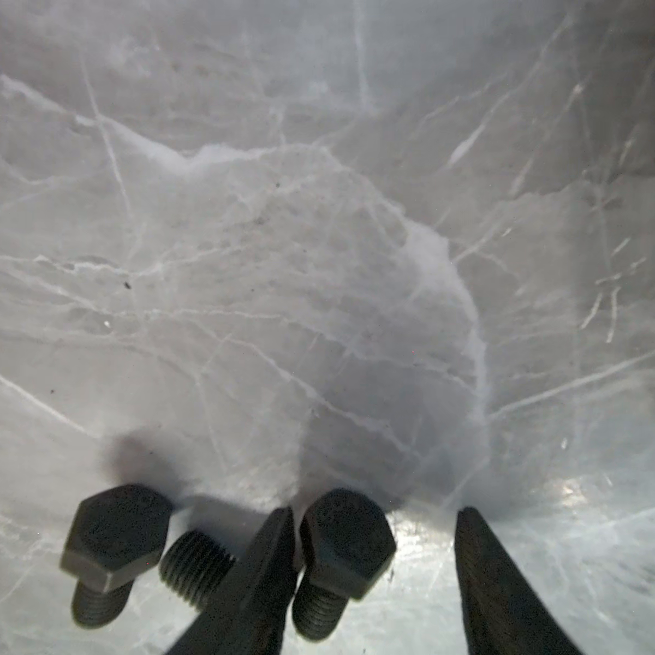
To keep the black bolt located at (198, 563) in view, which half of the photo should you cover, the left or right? right
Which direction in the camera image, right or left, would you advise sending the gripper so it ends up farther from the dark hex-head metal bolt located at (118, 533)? right
